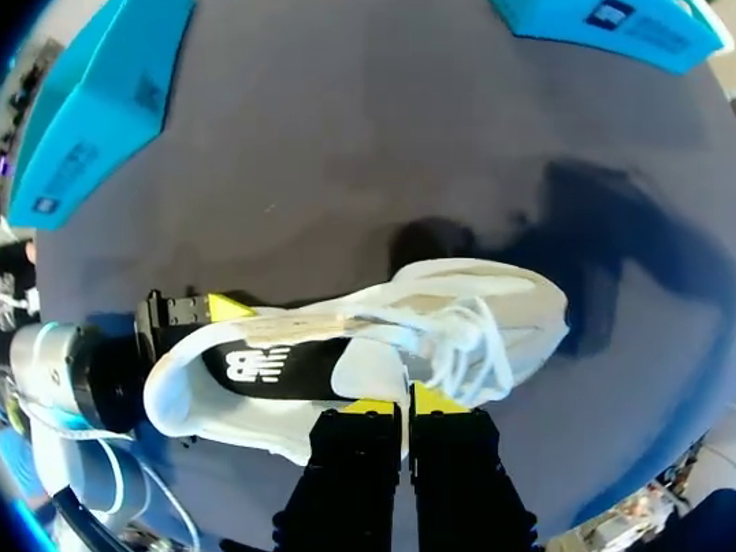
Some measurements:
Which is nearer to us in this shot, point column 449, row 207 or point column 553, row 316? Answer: point column 553, row 316
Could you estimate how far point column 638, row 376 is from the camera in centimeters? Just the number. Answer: 19.4
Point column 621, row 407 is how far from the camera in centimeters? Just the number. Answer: 19.7
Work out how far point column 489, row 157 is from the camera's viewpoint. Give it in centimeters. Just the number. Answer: 20.9
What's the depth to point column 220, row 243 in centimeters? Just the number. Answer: 23.8
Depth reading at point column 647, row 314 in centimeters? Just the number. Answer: 19.2
